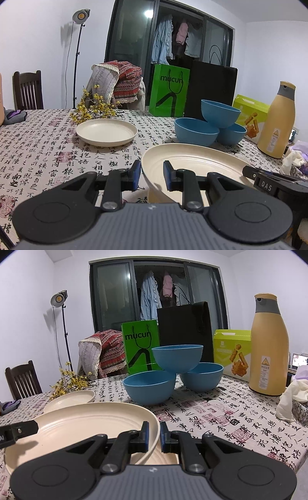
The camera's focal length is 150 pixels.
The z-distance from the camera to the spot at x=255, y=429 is 0.226 m.
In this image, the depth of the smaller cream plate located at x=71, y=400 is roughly 0.486 m.
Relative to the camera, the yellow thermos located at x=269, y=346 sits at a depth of 0.317 m.
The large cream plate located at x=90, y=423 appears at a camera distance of 0.184 m.
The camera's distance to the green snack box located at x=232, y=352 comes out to 0.524 m.
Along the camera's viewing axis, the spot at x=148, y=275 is 2.432 m out.
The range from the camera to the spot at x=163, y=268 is 2.307 m.
